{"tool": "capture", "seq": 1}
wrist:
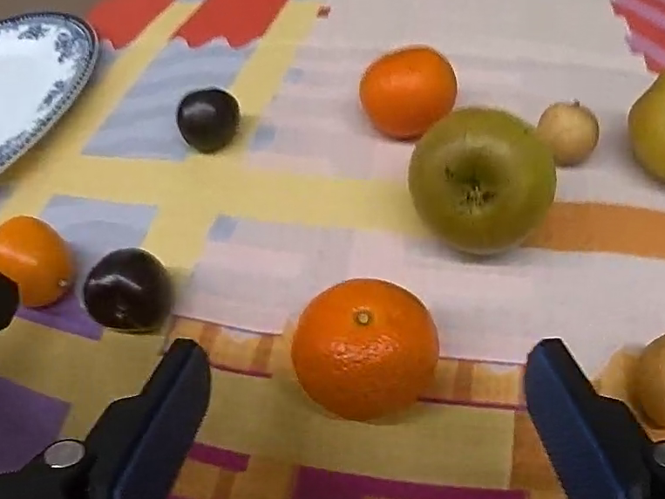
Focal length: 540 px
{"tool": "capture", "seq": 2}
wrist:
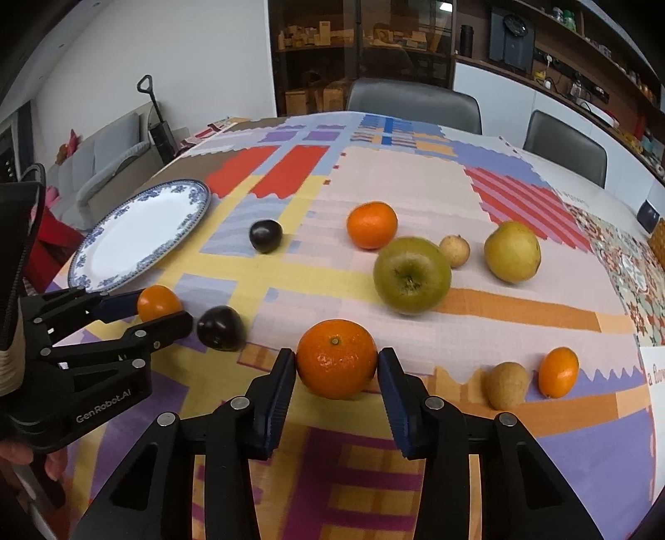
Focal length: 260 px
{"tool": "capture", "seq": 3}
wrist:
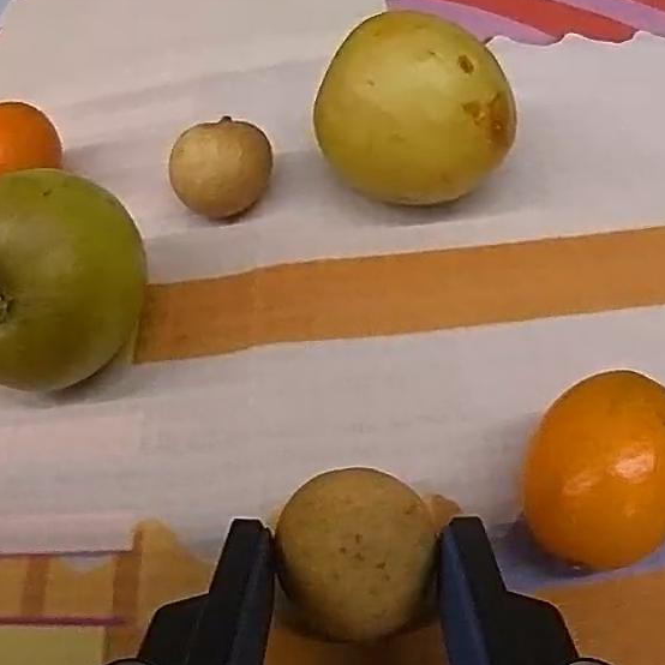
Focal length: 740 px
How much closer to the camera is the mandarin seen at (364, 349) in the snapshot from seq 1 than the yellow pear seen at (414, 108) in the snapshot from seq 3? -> 30 mm.
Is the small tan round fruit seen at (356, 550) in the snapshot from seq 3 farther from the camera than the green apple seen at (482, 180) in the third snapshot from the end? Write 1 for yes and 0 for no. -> 0
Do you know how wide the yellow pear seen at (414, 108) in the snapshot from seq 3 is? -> 47 mm.
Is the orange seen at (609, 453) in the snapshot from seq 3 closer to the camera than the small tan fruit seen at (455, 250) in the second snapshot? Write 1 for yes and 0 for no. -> 1
